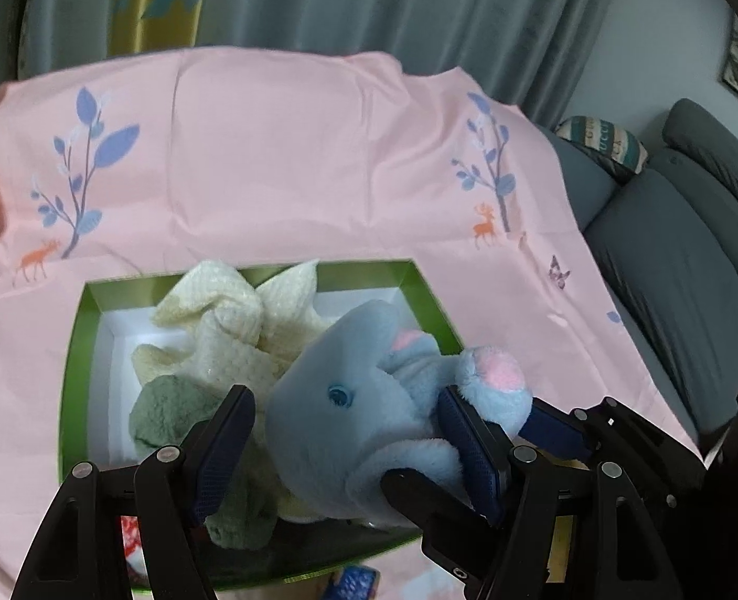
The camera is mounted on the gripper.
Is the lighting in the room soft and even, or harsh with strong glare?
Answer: The lighting is soft and fairly even, without strong glare.
Who's farther from the camera here, the grey-green fuzzy cloth at (167, 408) or the cream knitted cloth at (241, 313)?
Answer: the cream knitted cloth
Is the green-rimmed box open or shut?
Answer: The box is open, with soft items visible inside it.
how far is the blue plush elephant at (351, 408) from the green box at (419, 282) in real life
A rough figure will do.
Answer: 19 centimeters
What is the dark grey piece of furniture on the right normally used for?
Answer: It is a sofa, normally used for sitting or lounging on.
What's the depth to the green box at (419, 282)? A rough figure will do.
Answer: 28 centimeters
Of the two, the blue plush elephant at (351, 408) and the pink printed sheet at (272, 156), which one is farther back?
Answer: the pink printed sheet
